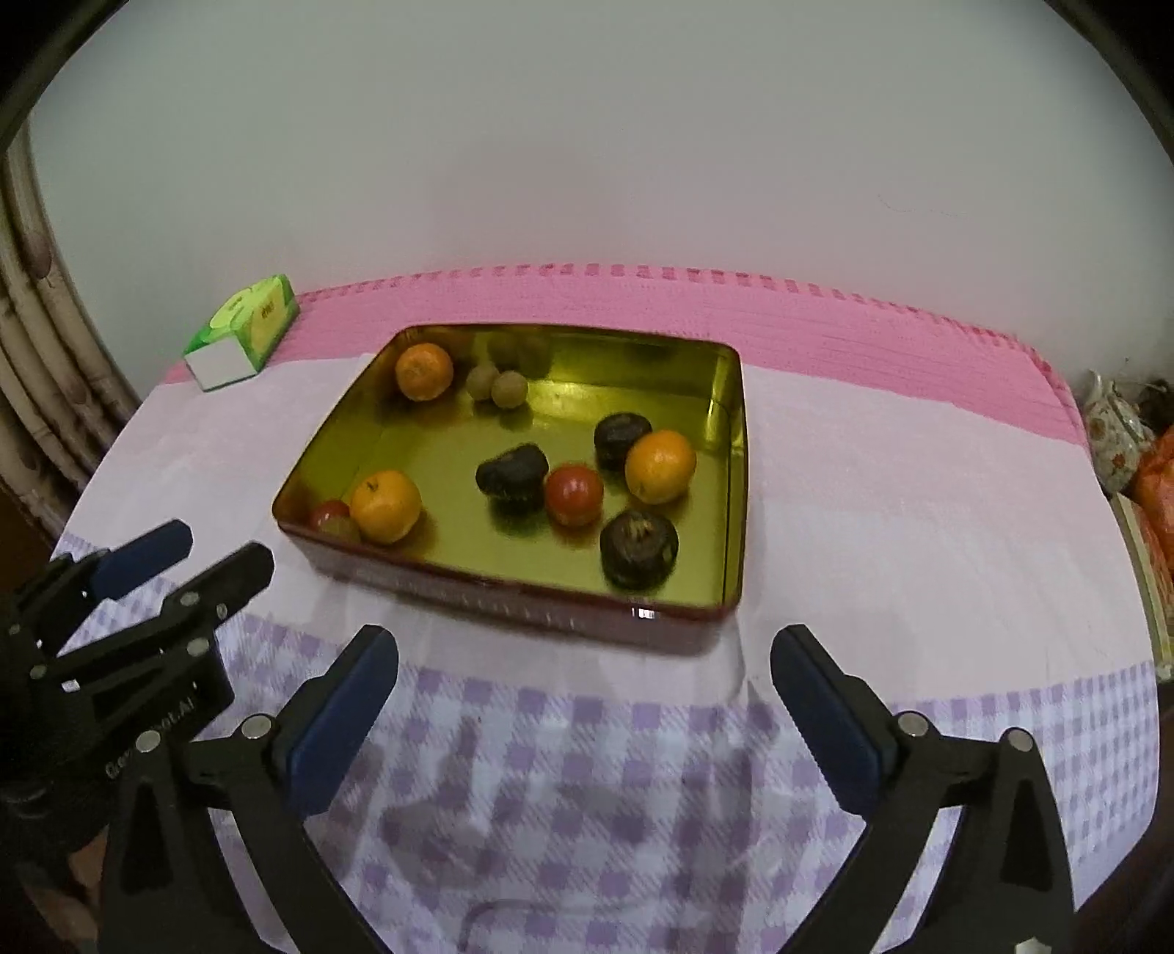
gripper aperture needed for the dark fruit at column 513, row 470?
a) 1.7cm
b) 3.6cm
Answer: b
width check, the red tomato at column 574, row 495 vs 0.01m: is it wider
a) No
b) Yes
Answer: b
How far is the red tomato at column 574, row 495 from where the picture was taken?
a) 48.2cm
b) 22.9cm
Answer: b
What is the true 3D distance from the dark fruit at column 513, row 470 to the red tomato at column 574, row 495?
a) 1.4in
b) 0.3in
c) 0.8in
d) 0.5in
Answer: a
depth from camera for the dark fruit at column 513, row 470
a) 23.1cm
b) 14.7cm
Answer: a
